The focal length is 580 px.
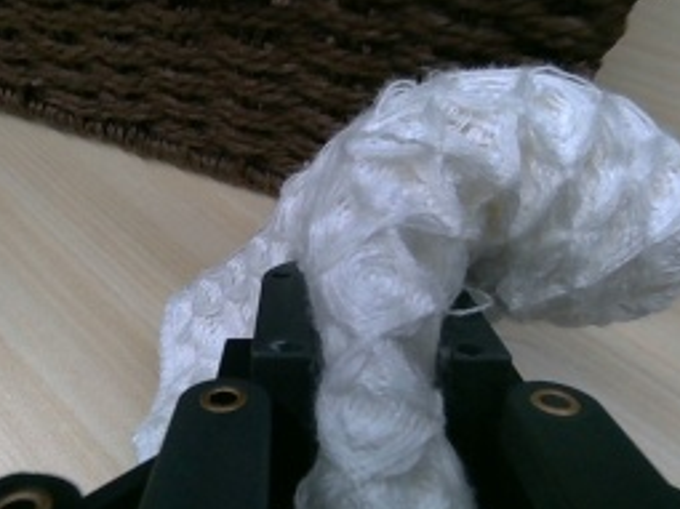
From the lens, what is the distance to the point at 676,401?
0.536 ft

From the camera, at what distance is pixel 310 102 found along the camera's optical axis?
0.17 metres

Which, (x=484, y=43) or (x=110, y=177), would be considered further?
(x=110, y=177)

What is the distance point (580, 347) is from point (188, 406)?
0.14 metres

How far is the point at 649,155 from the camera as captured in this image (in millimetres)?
86

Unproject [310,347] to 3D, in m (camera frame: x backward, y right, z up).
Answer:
(-0.077, -0.004, -0.012)

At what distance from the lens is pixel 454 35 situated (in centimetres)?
14.9

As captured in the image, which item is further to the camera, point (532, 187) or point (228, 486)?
point (532, 187)

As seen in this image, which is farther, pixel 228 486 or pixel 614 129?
pixel 614 129

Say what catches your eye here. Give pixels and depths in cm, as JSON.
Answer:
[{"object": "basket wall", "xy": [268, 51], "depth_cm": 16.3}, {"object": "cloth", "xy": [478, 211], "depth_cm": 8.6}]

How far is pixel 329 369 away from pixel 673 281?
0.05m

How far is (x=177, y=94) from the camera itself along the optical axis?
0.597ft

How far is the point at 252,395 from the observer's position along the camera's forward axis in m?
0.07

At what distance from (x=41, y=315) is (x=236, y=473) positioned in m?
0.13

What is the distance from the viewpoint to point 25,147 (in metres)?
0.20

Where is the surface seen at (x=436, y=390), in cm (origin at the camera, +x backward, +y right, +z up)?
(-8.1, 1.3, -1.9)

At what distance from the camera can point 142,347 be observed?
0.16 m

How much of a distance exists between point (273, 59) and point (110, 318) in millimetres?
89
